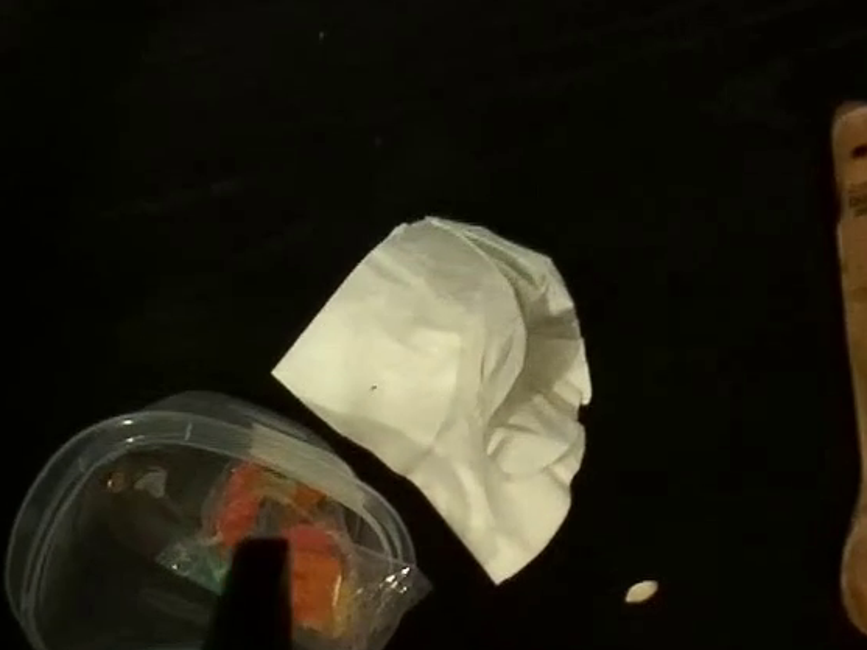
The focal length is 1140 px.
The breadth of the white paper towel at x=435, y=363 is about 141 mm.
